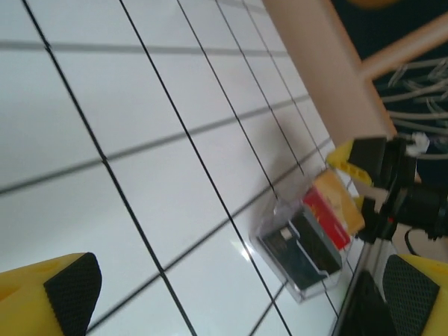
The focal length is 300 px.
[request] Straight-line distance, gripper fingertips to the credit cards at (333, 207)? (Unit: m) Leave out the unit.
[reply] 0.292
